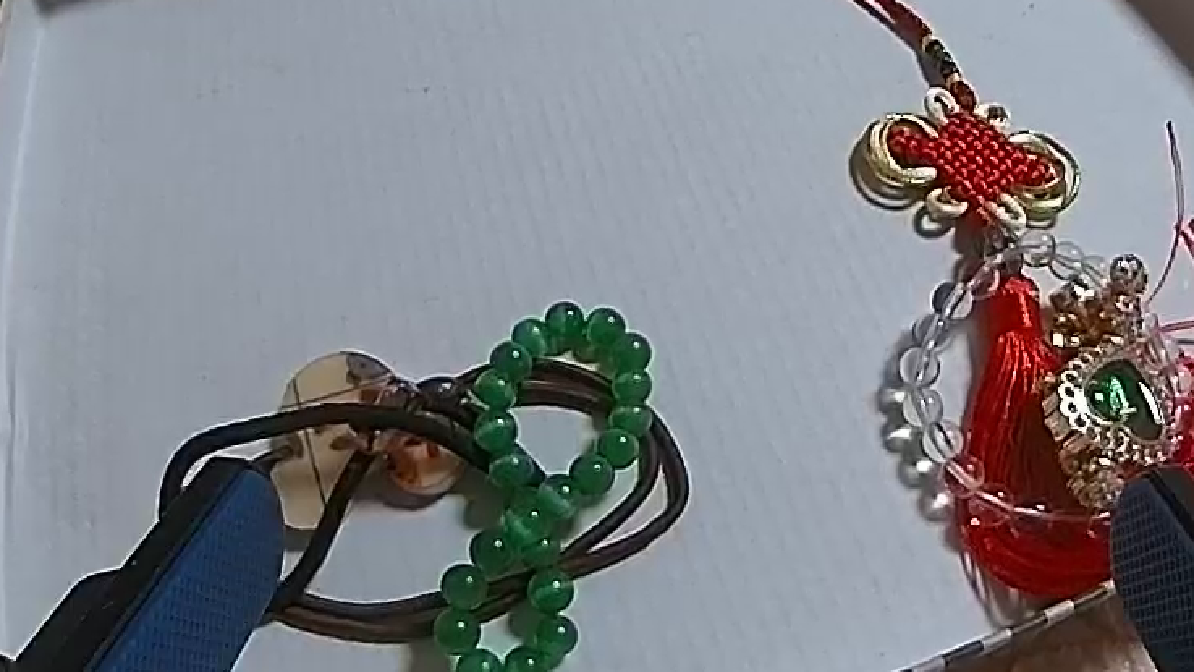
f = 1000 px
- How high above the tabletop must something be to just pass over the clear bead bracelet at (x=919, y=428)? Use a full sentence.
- Measured up from the tabletop, the highest point of the clear bead bracelet at (x=919, y=428) is at 1.6 cm.
